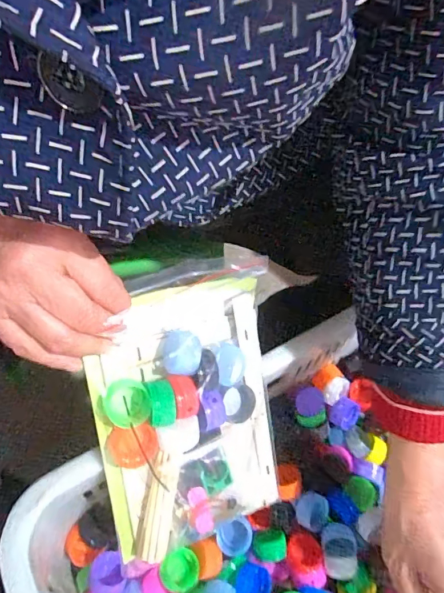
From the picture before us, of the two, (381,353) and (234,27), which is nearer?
(234,27)

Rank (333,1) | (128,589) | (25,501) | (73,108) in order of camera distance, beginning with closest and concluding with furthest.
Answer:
(333,1) → (73,108) → (25,501) → (128,589)

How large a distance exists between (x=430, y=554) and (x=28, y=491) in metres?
0.299

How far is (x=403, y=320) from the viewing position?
30.9 centimetres

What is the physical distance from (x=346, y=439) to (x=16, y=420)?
1.174ft

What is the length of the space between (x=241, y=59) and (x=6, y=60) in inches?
3.41

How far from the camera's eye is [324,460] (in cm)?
44.7

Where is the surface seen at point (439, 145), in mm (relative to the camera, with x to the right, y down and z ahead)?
(135, -93, 268)

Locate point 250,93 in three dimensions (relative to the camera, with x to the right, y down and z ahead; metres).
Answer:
(0.012, -0.083, 0.178)

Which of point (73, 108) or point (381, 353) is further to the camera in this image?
point (381, 353)

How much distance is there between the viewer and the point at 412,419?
0.333 meters

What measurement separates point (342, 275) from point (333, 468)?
199mm

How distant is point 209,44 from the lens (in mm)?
160

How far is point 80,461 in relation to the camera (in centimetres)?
32.1

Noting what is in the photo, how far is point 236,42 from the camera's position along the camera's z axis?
6.25 inches

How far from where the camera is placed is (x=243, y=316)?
0.347 m

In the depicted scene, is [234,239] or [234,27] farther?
[234,239]

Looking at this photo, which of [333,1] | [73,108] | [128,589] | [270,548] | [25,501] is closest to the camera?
[333,1]

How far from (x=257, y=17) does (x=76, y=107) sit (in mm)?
76

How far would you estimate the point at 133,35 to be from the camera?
6.25 inches

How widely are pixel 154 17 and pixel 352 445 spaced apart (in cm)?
42.9

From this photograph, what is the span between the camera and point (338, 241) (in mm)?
411

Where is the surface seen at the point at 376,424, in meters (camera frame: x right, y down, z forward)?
(0.165, 0.137, 0.464)
